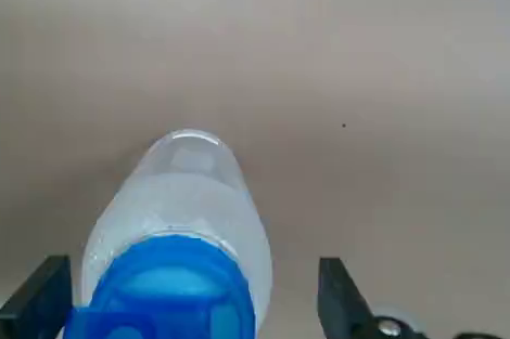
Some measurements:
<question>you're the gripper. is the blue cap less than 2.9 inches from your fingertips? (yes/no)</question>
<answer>yes</answer>
